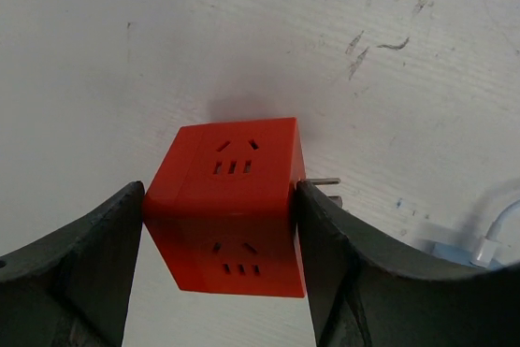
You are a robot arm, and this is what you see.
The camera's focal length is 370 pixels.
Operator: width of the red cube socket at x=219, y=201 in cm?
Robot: 5.5
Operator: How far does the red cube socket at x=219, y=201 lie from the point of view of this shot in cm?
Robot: 13.2
